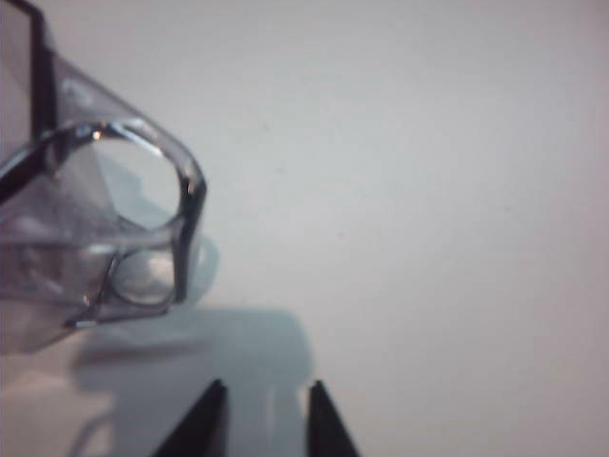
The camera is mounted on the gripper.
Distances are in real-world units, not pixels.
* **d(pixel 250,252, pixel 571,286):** 15 cm.
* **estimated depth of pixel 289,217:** 19 cm.
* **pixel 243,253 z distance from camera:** 18 cm.
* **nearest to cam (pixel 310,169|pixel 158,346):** Pixel 158,346.
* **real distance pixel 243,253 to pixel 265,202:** 3 cm.
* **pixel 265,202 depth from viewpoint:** 19 cm.
